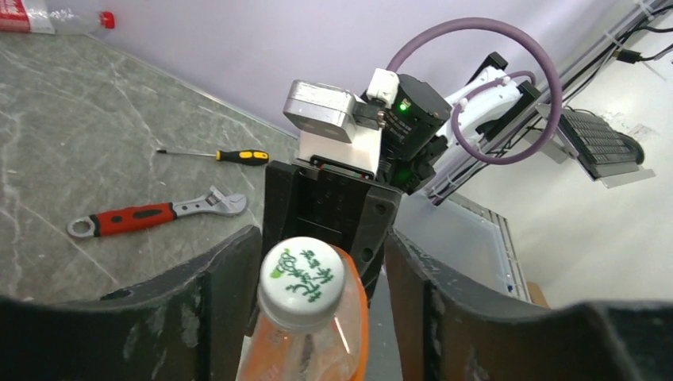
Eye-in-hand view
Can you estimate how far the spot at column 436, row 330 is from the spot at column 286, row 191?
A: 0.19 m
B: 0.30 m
A: 0.19 m

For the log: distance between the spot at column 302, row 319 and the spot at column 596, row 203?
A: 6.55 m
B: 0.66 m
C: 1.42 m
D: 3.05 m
C: 1.42 m

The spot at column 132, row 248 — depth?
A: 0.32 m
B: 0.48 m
B: 0.48 m

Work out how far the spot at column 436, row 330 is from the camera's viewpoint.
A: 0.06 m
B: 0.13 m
A: 0.06 m

